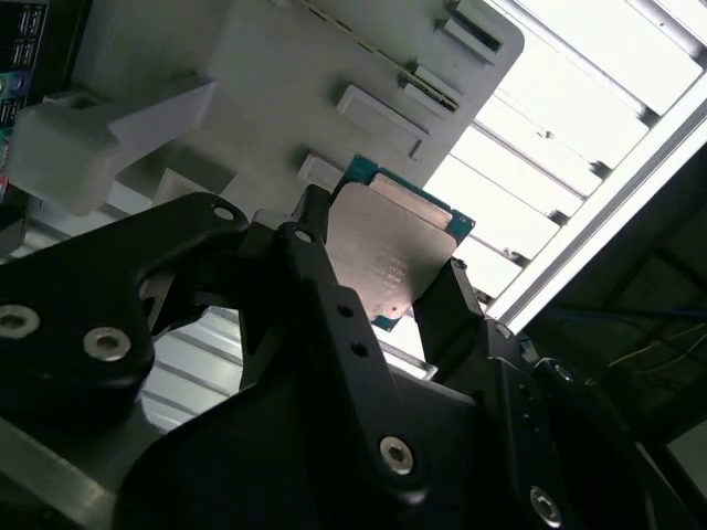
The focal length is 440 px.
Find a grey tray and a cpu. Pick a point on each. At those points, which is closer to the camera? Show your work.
Grey tray: pixel (276, 66), depth ≈ 25.3 cm
Cpu: pixel (393, 234), depth ≈ 13.9 cm
Compare the depths: 13.9 < 25.3
Closer: cpu
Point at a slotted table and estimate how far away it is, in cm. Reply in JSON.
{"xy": [576, 134], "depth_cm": 27.6}
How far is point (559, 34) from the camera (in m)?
0.249
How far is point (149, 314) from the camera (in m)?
0.087
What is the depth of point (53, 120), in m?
0.138
